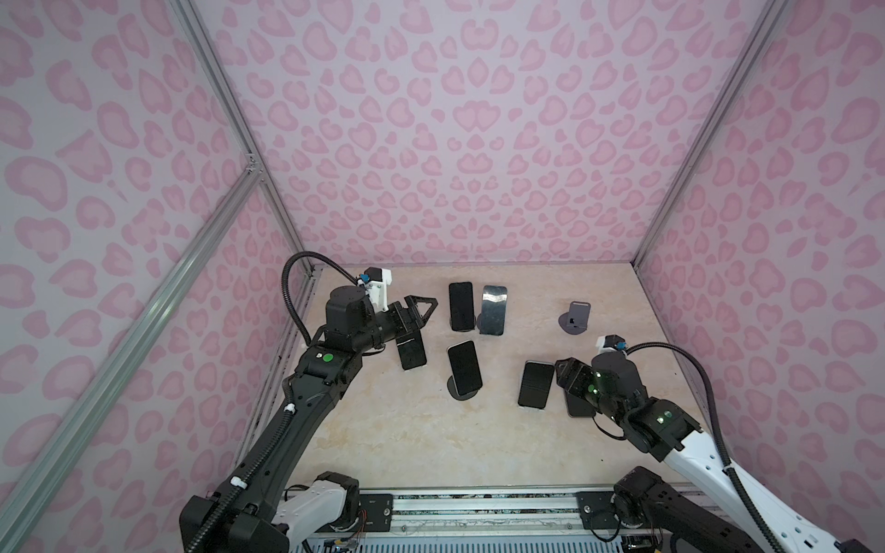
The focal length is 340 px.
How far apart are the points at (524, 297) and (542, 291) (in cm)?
6.8
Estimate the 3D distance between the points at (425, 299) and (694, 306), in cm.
82.4
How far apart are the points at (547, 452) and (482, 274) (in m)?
0.602
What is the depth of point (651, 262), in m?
1.207
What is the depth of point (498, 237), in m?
1.176
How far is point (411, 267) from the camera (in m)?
1.233
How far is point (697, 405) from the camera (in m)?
0.931
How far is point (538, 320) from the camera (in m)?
1.080
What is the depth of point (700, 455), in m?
0.490
